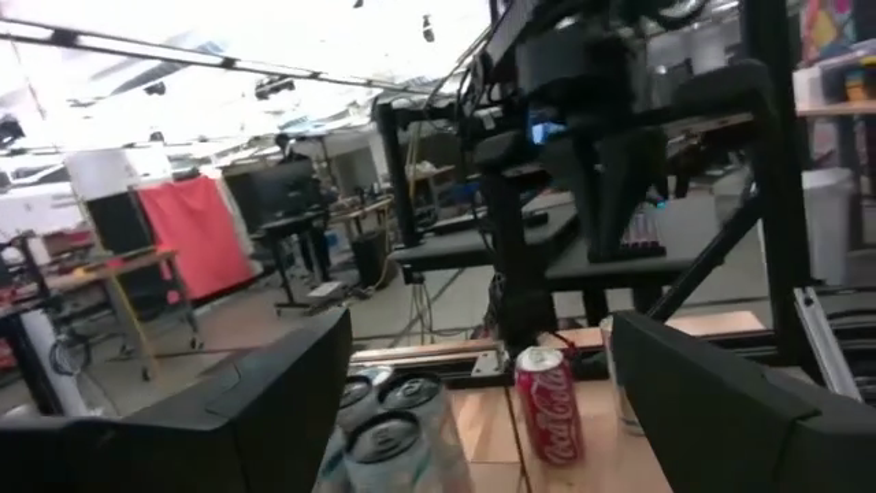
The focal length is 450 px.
If the picture were rotated 270 degrees clockwise, would the red Coca-Cola can at column 542, row 374 appear above or below the tall can at column 388, row 452?
above
Suppose a cable pulls the red Coca-Cola can at column 542, row 374 and the tall can at column 388, row 452 toward the lens at the same speed. Does the red Coca-Cola can at column 542, row 374 arrive first?
no
If someone looked at this image through the back of the sheet, on which side of the tall can at column 388, row 452 would they see the red Coca-Cola can at column 542, row 374, right or left?
left
Is the sign of range_to(the red Coca-Cola can at column 542, row 374) minus range_to(the tall can at column 388, row 452) negative or positive?
positive
